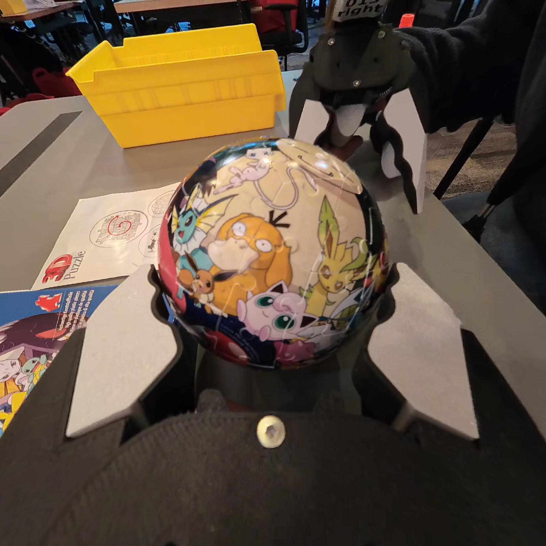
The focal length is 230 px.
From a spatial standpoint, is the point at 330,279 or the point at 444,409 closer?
the point at 444,409

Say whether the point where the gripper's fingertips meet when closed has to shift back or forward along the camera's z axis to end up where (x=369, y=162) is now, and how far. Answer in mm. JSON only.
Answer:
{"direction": "forward", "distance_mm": 178}

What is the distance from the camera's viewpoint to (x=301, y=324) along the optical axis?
0.088 meters

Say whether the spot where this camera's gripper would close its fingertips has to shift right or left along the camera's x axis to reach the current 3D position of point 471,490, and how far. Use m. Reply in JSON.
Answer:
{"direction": "right", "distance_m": 0.038}

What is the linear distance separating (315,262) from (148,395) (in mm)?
65

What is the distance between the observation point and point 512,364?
0.162m

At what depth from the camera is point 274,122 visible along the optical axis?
0.398 metres

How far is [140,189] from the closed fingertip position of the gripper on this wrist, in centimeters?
27.2

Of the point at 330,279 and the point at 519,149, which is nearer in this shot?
the point at 330,279

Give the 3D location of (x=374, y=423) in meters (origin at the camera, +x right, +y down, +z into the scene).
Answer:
(0.022, 0.033, 0.050)

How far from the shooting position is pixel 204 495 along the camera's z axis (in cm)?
4.1

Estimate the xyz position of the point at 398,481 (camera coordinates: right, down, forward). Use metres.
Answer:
(0.023, 0.038, 0.042)

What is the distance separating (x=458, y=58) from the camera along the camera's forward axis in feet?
0.870

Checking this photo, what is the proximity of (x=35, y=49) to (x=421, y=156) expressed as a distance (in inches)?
148.30

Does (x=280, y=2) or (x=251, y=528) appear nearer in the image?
(x=251, y=528)

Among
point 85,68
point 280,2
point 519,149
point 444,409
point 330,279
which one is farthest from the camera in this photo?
point 280,2

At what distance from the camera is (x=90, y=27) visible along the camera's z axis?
307.7 cm

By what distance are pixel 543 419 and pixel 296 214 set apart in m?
0.203

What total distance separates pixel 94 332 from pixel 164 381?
0.111ft

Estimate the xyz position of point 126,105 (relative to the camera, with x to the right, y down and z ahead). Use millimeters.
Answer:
(-215, -246, 336)

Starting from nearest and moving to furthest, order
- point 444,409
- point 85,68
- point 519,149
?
point 444,409, point 519,149, point 85,68

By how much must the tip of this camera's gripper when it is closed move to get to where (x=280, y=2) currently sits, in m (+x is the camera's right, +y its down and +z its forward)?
(0.052, -1.927, 1.501)

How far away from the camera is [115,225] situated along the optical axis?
275mm

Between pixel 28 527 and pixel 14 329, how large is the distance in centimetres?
15.7

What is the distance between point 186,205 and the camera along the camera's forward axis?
0.094 meters

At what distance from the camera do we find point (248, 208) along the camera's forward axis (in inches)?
3.32

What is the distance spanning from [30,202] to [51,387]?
39.1cm
